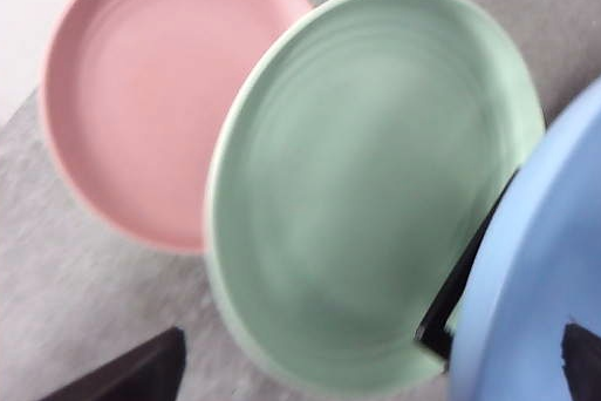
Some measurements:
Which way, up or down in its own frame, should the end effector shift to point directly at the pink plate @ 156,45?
up
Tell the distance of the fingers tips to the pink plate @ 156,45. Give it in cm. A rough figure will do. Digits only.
30
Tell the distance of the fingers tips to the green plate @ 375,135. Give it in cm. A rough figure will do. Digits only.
16
